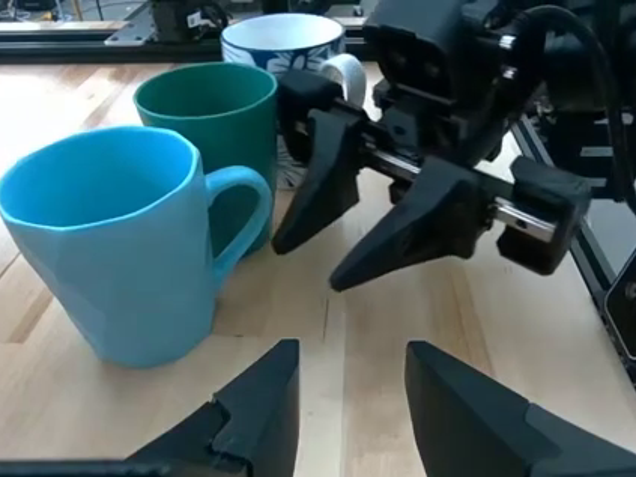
**Question:** Which way must the flowered mug at <280, 42> move to reach the light blue mug at <102, 200>, left or right?
**Answer:** left

**Question:** On the screen, to get to the flowered mug at <280, 42>, which vertical direction does the light blue mug at <102, 200> need to take?
**Answer:** up

